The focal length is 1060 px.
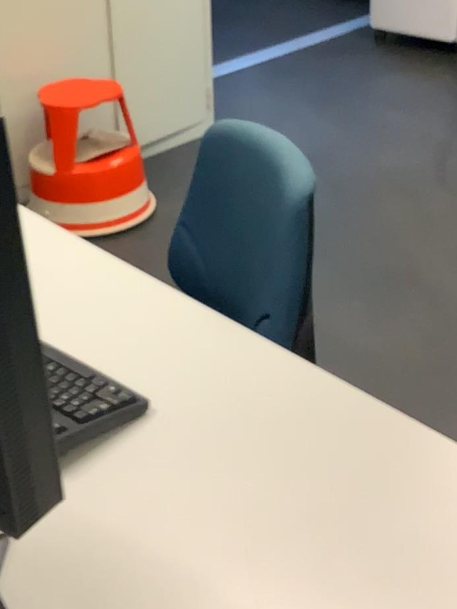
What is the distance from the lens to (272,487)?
46.5 inches

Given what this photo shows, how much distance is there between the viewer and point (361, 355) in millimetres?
2728

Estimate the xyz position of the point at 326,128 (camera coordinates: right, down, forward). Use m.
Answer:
(0.38, -0.68, 4.09)

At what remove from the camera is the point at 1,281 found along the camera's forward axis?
0.80 meters

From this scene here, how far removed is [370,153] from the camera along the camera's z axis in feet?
12.7

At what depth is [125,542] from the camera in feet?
3.64

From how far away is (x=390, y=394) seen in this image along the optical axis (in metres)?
2.58

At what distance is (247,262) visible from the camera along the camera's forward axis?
173 centimetres

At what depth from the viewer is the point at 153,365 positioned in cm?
139

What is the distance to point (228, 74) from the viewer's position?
14.8 feet

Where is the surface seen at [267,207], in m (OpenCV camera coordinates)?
(0.06, -0.15, 1.64)

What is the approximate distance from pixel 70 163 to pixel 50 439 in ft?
8.27

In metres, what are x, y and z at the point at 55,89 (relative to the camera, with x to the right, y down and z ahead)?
(-0.55, -0.68, 3.31)
